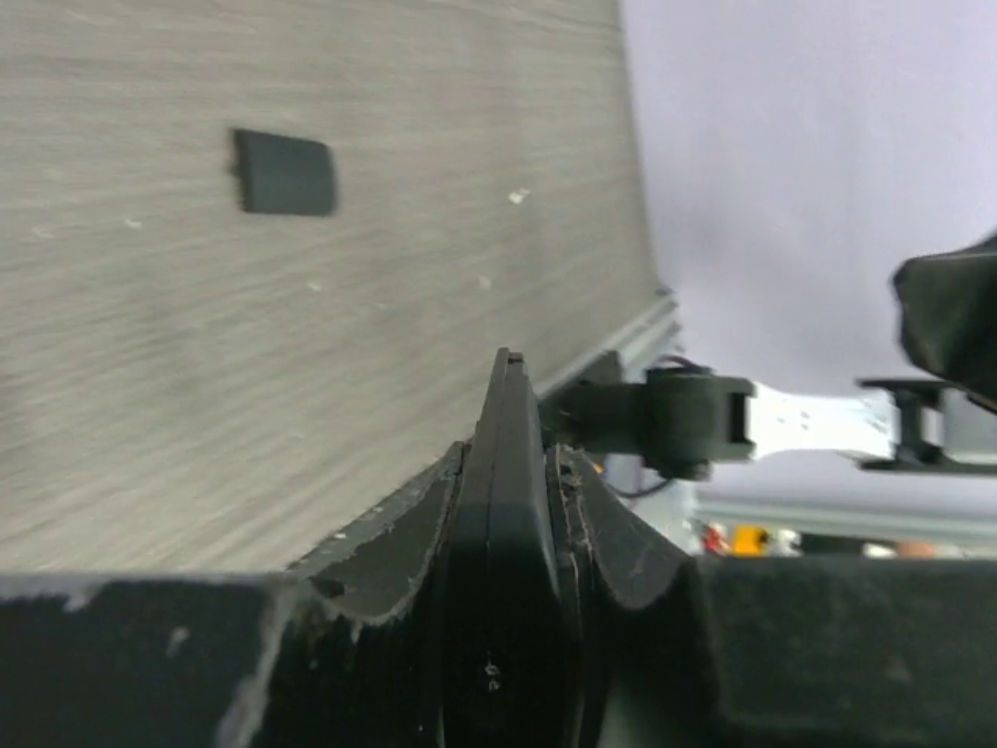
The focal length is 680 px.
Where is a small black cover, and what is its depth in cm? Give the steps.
Position in the image: (282, 164)
Opposite edges: (284, 136), (284, 214)
Size in pixels = 214 − 136 = 78 px
Physical size ≈ 3.8 cm
Distance = focal length × physical size ÷ size in pixels = 680 × 3.8 ÷ 78 = 33.1 cm
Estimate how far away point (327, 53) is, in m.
0.360
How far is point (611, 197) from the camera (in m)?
0.684
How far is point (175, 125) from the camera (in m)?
0.286
